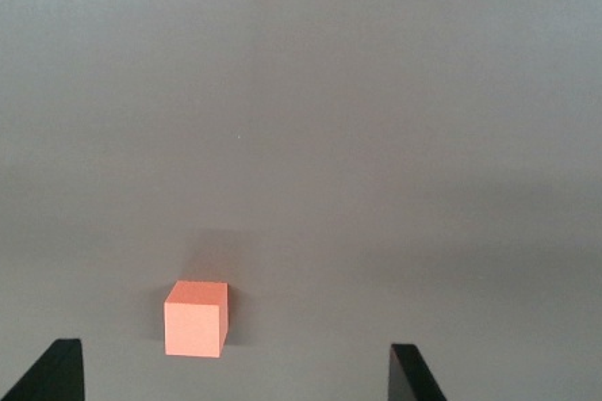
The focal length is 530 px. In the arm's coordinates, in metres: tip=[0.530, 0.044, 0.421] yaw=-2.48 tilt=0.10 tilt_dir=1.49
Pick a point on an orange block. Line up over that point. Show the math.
Orange block: pixel (195, 308)
Where the gripper would land: (287, 143)
Gap right in the picture ≈ -0.100 m
Gap up in the picture ≈ -0.172 m
Picture right, in the arm's axes = (cos(yaw), sin(yaw)) = (cos(-2.48), sin(-2.48)) = (-0.789, -0.614)
Picture up, in the arm's axes = (-sin(yaw), cos(yaw)) = (0.614, -0.789)
Move = gap right × picture right + gap up × picture up = -0.100 × (-0.789, -0.614) + (-0.172) × (0.614, -0.789) = (-0.027, 0.197) m
Target = tip + move = (0.530, 0.044) + (-0.027, 0.197) = (0.503, 0.241) m
Distance to move = √((-0.027)² + 0.197²) = 0.199 m
Already lined up (within 0.02 m)? 0.199 ≥ 0.02, so no
